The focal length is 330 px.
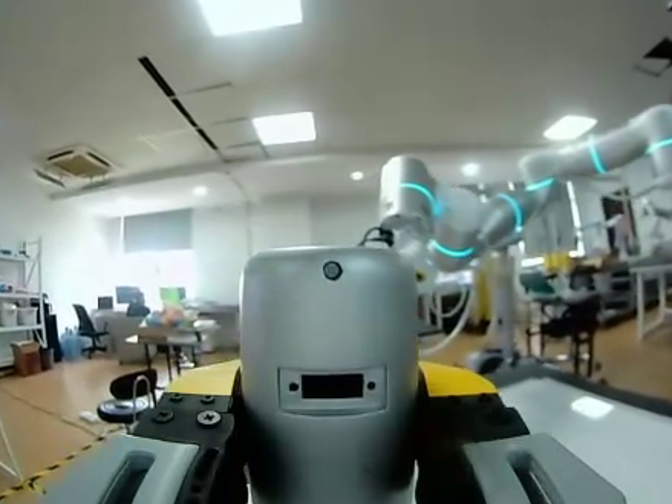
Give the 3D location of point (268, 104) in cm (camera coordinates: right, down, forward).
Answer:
(-62.0, -133.4, 270.3)

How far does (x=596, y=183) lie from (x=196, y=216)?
6523mm

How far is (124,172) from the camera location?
141.34 inches

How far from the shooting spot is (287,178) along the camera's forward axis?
4.435 m

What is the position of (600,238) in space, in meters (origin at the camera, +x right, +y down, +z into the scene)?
(4.188, -0.116, 3.876)

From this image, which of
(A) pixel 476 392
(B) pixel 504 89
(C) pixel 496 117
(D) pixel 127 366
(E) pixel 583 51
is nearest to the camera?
(A) pixel 476 392

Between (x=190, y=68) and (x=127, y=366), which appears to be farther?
(x=127, y=366)

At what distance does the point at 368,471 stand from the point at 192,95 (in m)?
2.887

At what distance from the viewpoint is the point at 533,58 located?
2042 millimetres

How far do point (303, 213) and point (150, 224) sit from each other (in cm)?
254.1

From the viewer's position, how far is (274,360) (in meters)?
0.081

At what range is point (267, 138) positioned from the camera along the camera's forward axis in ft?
10.965

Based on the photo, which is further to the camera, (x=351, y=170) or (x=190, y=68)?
(x=351, y=170)

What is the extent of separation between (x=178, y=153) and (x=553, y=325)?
13.991ft

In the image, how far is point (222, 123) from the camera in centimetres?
290.1

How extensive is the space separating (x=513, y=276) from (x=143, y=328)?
8.465 feet

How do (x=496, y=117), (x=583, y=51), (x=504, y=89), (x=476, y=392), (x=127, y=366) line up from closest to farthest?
(x=476, y=392)
(x=583, y=51)
(x=504, y=89)
(x=496, y=117)
(x=127, y=366)

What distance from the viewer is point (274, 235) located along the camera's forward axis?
189.67 inches

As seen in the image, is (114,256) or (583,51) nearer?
(583,51)

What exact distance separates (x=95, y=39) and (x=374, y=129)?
9.586ft

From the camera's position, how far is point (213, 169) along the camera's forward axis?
12.582 feet

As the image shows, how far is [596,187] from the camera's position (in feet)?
13.020

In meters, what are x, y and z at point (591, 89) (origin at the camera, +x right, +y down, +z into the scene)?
(2.806, -1.694, 2.372)
